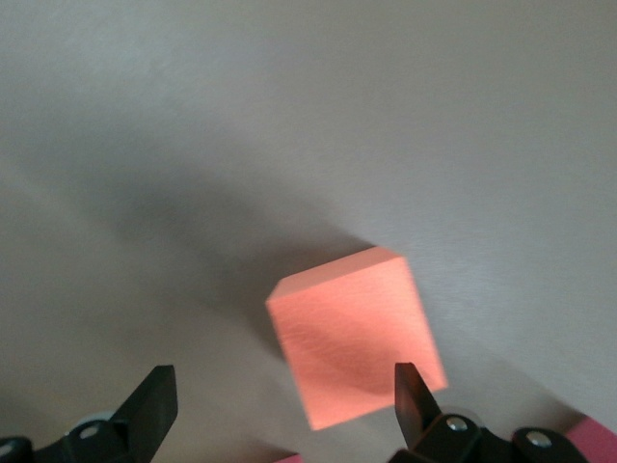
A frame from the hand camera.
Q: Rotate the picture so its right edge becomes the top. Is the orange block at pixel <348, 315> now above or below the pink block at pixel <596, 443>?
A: Below.
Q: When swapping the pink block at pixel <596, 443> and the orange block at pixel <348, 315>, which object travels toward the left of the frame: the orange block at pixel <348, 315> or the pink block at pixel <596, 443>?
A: The pink block.
